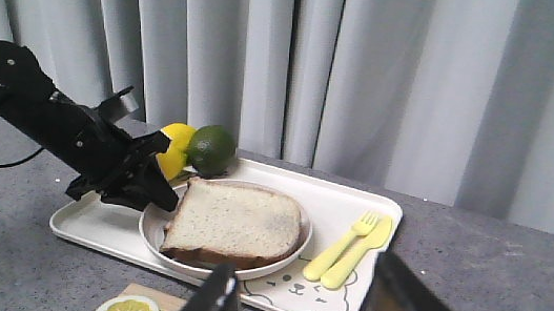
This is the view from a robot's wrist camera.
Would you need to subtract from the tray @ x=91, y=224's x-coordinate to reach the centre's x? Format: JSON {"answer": "no"}
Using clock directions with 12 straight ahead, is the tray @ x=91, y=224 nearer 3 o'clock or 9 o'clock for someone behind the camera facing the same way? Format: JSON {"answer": "9 o'clock"}
